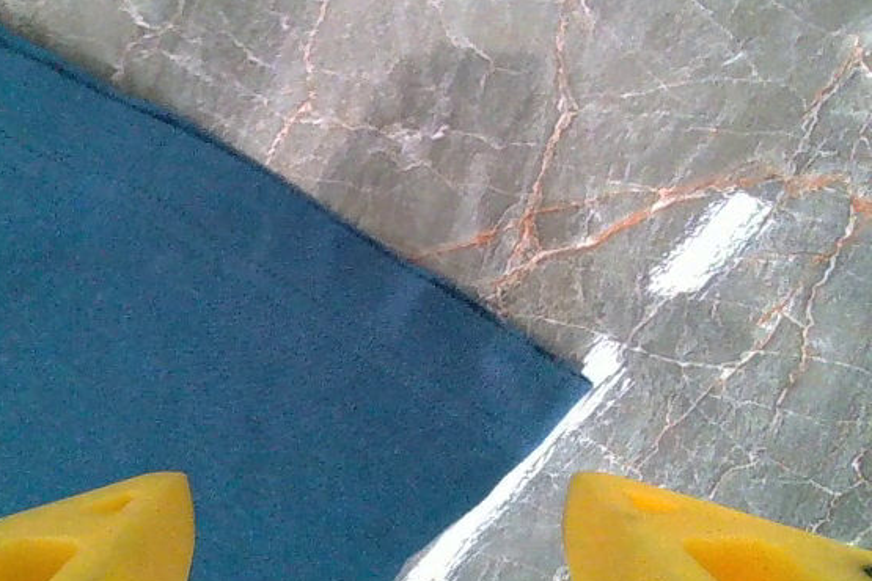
the navy cloth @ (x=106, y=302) along-axis offset from the gripper tips: 0.069 metres
lateral gap from the jaws to the navy cloth: Left by 0.070 metres
